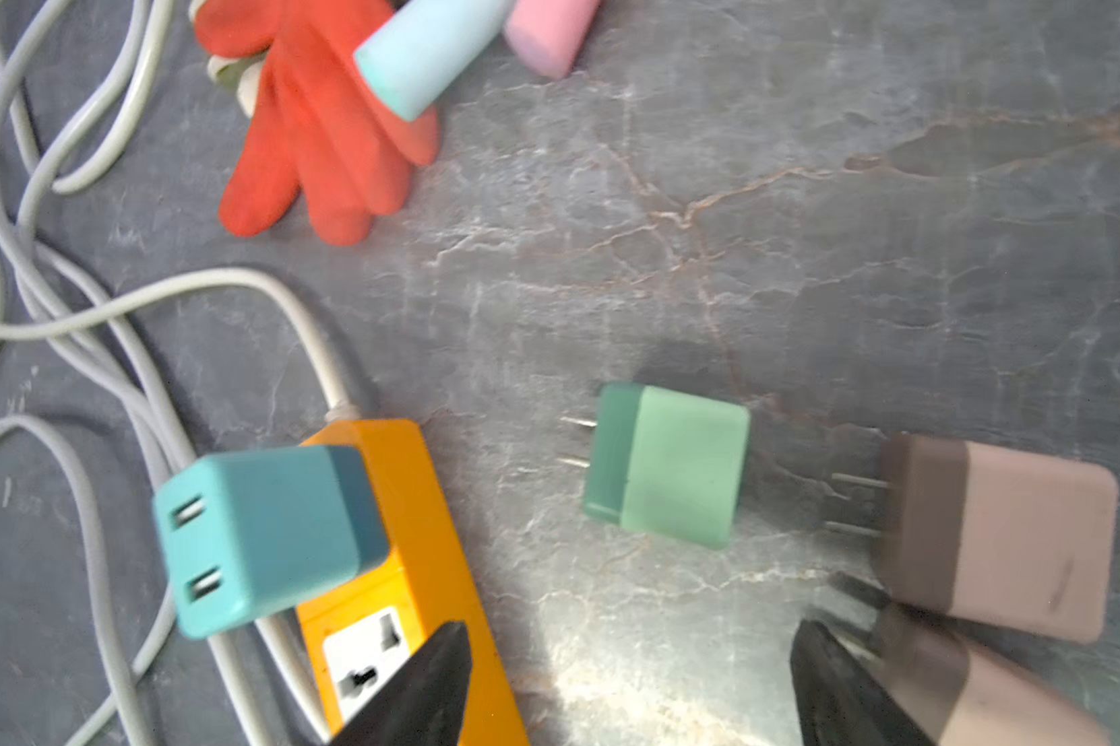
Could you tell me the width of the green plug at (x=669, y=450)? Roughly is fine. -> 0.04 m.
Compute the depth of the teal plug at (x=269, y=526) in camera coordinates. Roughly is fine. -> 0.12 m.
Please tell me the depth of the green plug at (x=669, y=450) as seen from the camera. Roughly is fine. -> 0.13 m.
